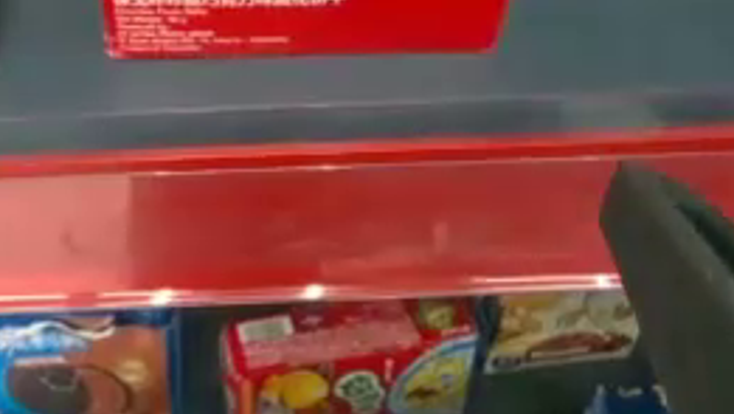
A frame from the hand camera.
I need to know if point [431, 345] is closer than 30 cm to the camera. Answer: no
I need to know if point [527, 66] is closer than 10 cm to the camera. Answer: no
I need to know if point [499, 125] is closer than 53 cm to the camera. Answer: yes
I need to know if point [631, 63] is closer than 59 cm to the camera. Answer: yes
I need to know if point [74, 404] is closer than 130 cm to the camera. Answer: yes
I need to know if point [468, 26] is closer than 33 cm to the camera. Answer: yes
